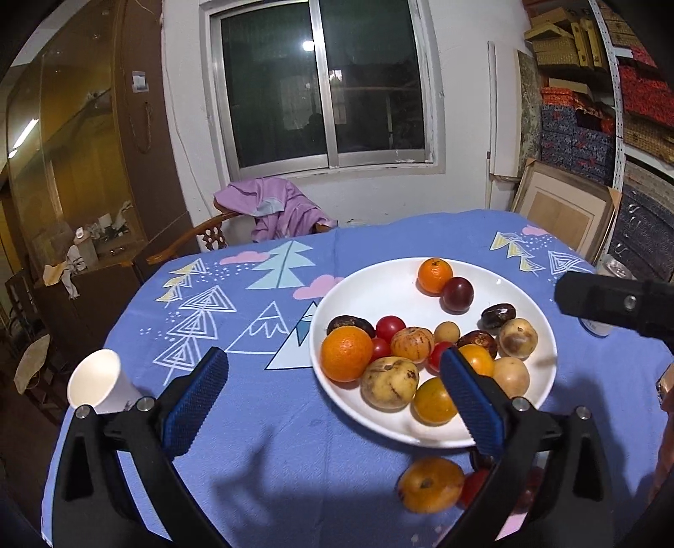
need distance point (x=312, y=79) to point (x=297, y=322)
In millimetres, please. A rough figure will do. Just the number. 1290
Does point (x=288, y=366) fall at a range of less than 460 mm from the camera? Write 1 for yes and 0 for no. 1
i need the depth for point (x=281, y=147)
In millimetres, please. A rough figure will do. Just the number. 1249
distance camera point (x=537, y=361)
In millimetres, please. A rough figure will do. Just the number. 185
